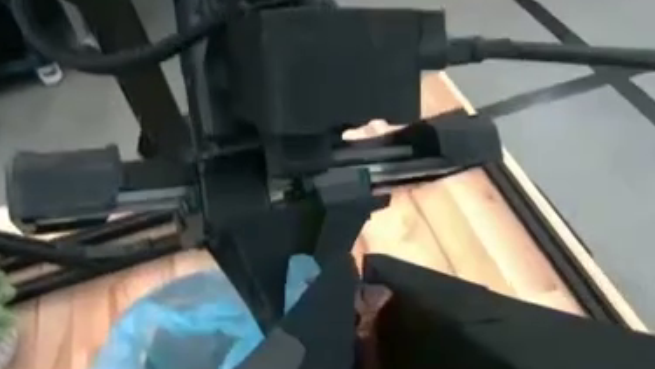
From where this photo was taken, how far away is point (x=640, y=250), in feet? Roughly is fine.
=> It's 5 ft away.
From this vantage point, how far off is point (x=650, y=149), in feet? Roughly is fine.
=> It's roughly 6 ft from the lens.
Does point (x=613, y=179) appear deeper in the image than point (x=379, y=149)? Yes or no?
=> Yes
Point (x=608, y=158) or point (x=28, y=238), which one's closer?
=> Point (x=28, y=238), it seems.
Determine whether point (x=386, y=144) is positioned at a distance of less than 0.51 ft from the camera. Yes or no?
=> No
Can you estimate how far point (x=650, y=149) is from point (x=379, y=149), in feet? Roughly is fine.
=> Roughly 6 ft in a straight line.
